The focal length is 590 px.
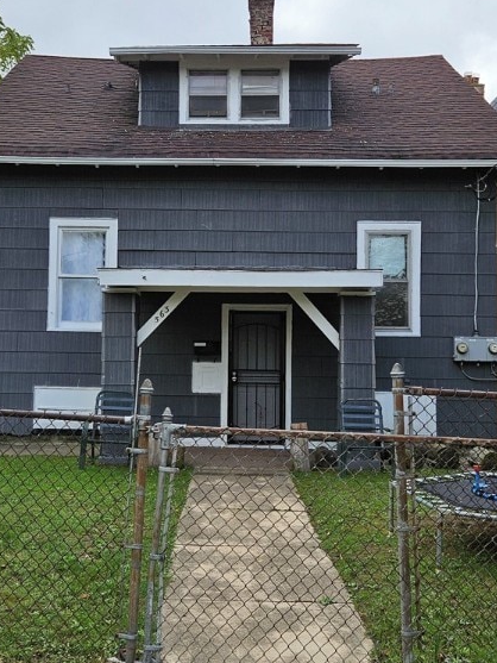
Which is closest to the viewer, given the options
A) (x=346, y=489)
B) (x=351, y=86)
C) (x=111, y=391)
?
(x=346, y=489)

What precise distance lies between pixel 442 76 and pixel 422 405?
21.4ft

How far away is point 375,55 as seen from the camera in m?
12.5

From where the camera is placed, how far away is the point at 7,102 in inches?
392

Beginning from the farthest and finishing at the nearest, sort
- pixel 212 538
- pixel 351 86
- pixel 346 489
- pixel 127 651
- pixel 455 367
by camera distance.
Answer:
pixel 351 86
pixel 455 367
pixel 346 489
pixel 212 538
pixel 127 651

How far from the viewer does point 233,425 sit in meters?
9.38

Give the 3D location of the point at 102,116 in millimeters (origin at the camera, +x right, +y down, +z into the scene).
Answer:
(-2500, -3693, 9924)

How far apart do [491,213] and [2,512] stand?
807 centimetres

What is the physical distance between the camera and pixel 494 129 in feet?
32.3

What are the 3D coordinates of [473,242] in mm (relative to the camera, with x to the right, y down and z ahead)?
(3482, -1388, 9353)

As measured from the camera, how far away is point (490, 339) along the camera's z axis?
9.21 meters

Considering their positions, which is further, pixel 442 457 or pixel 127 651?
pixel 442 457

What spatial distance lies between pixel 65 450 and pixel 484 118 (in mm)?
8667

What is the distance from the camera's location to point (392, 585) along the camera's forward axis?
4.04 metres

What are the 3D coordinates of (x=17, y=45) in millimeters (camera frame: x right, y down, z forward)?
(-5957, -7354, 14744)

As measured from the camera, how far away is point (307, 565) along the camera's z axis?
4459 mm

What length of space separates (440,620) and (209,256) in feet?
21.4

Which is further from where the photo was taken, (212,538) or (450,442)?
(212,538)

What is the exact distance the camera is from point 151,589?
274cm

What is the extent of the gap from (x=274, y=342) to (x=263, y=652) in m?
6.56

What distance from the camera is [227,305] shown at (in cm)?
930

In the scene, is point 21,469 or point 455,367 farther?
point 455,367

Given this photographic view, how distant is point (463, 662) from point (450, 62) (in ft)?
39.0
